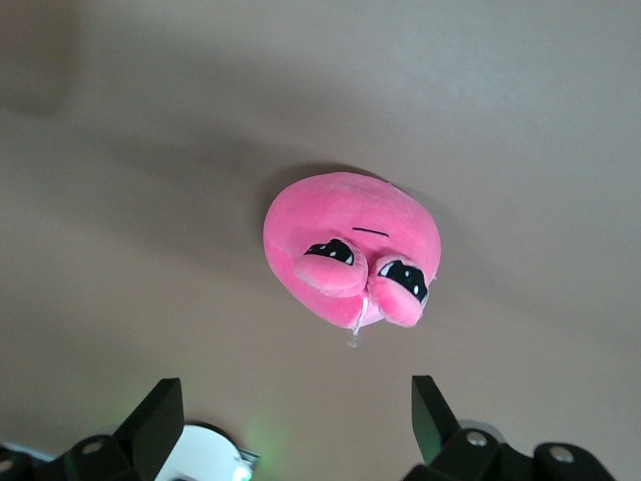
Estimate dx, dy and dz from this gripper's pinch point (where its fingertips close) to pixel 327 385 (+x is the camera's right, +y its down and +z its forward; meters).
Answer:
(0.017, 0.159, 0.426)

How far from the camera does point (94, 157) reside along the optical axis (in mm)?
478

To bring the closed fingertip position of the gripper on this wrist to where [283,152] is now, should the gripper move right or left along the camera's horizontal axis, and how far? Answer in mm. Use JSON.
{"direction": "left", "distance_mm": 35}

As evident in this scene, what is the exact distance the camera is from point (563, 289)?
485 millimetres

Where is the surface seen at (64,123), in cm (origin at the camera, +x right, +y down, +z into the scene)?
(-31.3, -14.3, 46.5)

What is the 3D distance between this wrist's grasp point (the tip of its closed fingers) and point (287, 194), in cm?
26.3

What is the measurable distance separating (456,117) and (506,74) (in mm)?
62

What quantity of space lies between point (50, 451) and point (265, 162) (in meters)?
0.72

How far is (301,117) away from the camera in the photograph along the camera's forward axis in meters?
0.43

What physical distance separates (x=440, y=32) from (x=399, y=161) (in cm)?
13.5

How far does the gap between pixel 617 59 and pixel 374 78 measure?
0.784 feet

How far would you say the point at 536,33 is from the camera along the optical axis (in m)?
0.38

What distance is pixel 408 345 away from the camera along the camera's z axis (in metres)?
0.54

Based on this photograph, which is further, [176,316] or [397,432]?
[397,432]

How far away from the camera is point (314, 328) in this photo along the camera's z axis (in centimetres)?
54.9

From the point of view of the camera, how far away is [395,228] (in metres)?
0.35

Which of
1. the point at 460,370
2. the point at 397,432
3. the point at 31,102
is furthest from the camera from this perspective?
the point at 397,432

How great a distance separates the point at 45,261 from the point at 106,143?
214 millimetres

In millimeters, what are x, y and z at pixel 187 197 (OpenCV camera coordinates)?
(-170, -56, 487)

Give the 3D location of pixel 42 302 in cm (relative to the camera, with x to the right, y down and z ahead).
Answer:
(-42.5, 9.1, 58.2)

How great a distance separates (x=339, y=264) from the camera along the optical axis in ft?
0.98

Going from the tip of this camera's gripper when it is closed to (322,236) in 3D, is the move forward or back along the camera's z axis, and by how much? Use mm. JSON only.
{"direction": "forward", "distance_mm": 184}

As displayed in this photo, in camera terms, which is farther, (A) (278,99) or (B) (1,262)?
(B) (1,262)

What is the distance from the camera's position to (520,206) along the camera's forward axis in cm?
44.9

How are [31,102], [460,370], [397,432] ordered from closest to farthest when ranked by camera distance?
[31,102] < [460,370] < [397,432]

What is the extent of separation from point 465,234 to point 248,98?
299 mm

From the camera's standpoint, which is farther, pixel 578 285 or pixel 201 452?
pixel 201 452
